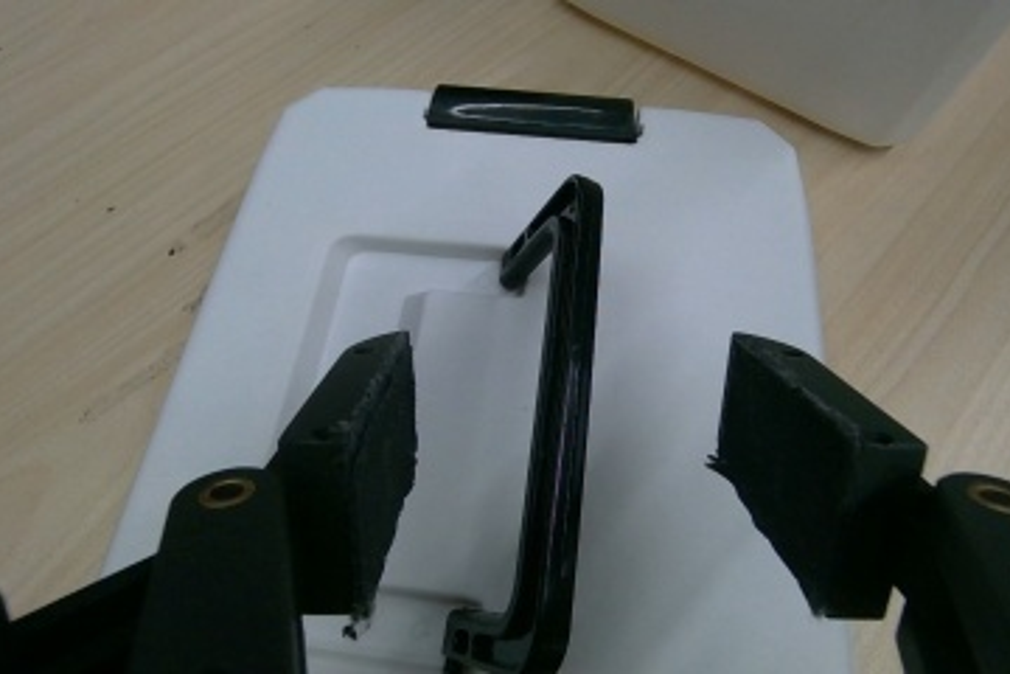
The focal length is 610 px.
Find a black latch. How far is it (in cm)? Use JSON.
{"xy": [531, 113], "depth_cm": 19.8}
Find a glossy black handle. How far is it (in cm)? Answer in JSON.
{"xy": [559, 422], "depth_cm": 11.2}
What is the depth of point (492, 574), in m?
0.144
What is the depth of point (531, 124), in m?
0.198
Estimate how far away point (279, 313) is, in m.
0.174
